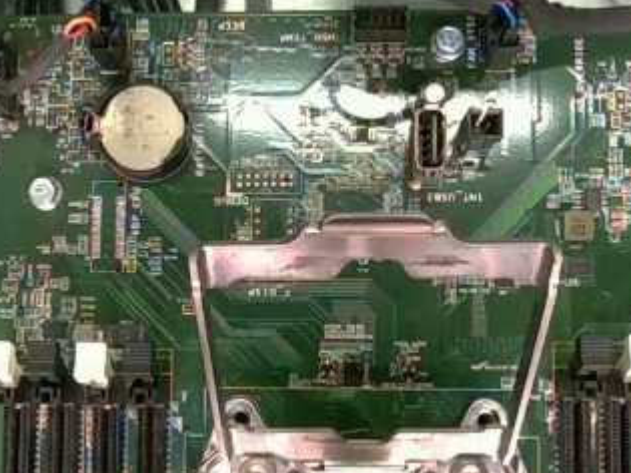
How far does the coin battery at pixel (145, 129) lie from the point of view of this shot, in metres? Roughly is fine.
0.18 m.

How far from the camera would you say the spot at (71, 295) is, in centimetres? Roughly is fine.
18 cm.

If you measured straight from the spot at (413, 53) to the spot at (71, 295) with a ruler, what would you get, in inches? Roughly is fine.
4 in.

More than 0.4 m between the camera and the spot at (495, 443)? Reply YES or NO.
NO.

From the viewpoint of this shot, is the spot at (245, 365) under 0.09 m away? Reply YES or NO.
NO.

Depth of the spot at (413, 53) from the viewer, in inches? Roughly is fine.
8 in.

